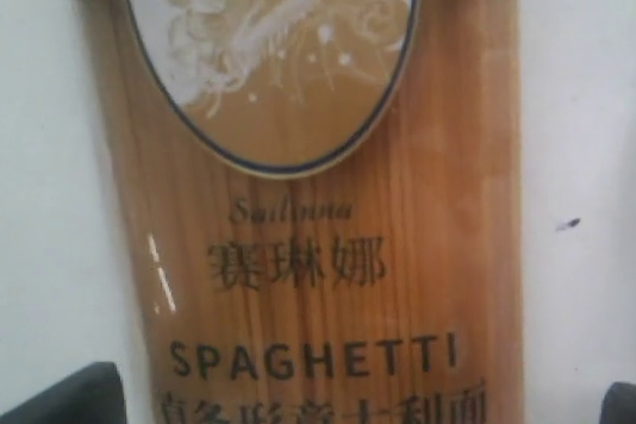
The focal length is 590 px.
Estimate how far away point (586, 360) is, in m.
0.141
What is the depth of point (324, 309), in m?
0.113
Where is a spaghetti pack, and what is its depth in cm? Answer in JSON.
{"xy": [335, 297], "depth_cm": 11.2}
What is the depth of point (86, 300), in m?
0.147
